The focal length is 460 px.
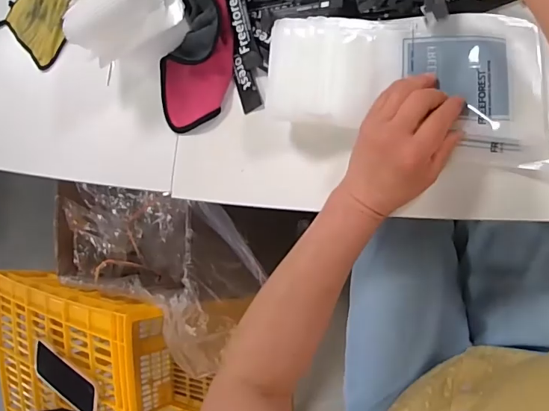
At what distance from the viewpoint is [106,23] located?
0.466 metres

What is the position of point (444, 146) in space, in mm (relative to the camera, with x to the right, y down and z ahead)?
(142, -49, 365)

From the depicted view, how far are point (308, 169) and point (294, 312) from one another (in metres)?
0.158

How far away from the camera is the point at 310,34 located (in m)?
0.418

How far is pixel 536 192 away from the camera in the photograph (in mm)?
367

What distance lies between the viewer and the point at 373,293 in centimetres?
52.8

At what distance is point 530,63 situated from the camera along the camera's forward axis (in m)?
0.357

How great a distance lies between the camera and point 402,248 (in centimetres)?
49.7

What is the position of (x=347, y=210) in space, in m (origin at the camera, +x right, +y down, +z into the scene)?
(0.063, 0.005, 0.395)

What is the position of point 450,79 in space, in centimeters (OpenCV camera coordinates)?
(15.8, -11.3, 38.1)

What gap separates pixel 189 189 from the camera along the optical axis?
0.523m

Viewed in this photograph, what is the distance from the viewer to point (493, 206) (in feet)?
1.252

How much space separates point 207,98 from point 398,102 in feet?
0.751

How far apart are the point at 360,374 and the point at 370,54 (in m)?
0.379

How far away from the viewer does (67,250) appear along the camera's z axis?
80.7cm
